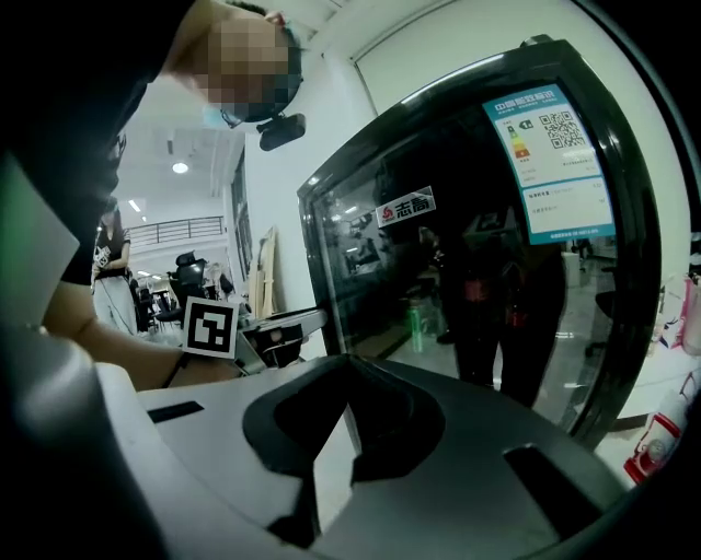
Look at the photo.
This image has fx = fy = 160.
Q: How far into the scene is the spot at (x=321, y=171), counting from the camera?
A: The depth is 20.7 centimetres.
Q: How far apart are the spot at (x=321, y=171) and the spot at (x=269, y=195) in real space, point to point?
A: Around 197.2 centimetres, point to point.
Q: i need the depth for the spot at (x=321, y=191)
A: Around 22.2 centimetres.
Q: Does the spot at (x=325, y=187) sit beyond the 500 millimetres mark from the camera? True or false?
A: false
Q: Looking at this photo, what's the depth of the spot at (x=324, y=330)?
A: Estimated at 26.5 centimetres.
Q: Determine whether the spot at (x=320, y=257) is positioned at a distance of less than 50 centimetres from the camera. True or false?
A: true
